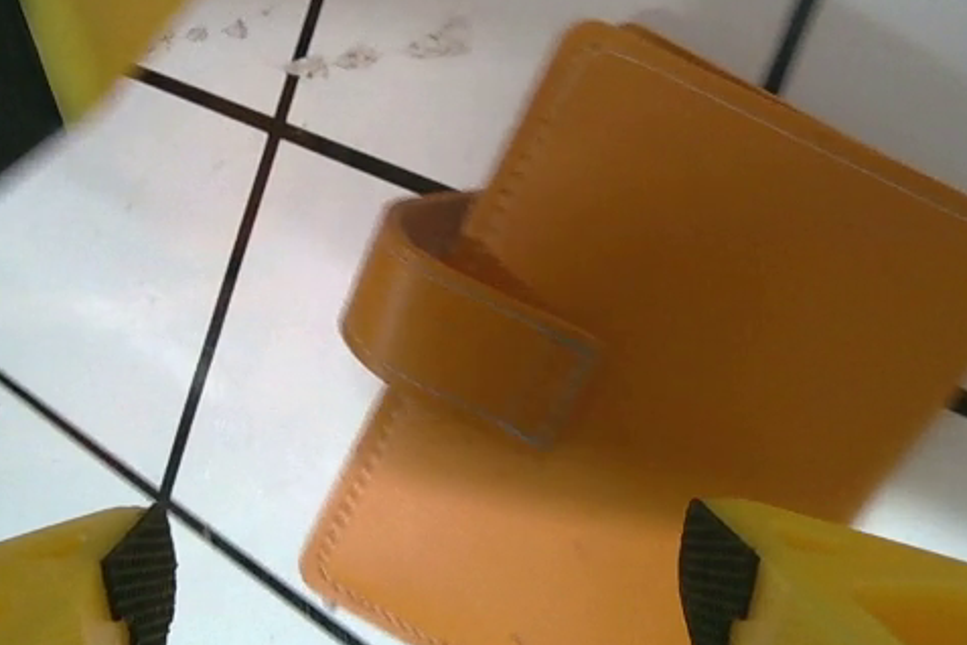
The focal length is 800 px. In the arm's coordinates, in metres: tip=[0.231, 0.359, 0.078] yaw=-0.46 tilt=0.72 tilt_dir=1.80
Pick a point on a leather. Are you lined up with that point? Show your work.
Leather: at (775, 293)
Going straight down, the gripper lands at: (536, 483)
Offset right in the picture ≈ 0.035 m
Offset up in the picture ≈ 0.028 m
Picture right, in the arm's axes = (cos(yaw), sin(yaw)) = (cos(-0.46), sin(-0.46)) = (0.896, -0.444)
Picture up, in the arm's axes = (-sin(yaw), cos(yaw)) = (0.444, 0.896)
Move = offset right * picture right + offset up * picture up = 0.035 * (0.896, -0.444) + 0.028 * (0.444, 0.896) = (0.044, 0.010) m
New position = tip + move = (0.231, 0.359) + (0.044, 0.010) = (0.275, 0.369) m
Distance to move = sqrt(0.044^2 + 0.010^2) = 0.045 m
Lined up (within 0.02 m)? 0.045 >= 0.02, so no
